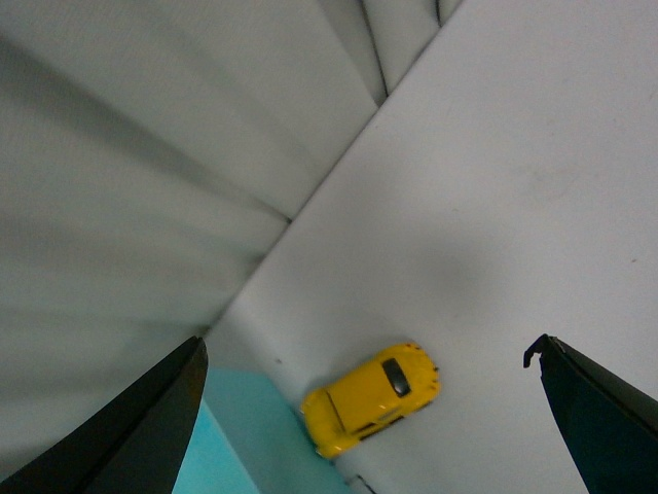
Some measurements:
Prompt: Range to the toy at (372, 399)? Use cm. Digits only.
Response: 26.8

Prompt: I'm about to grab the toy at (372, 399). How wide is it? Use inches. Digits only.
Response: 1.8

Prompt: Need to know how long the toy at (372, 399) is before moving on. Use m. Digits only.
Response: 0.102

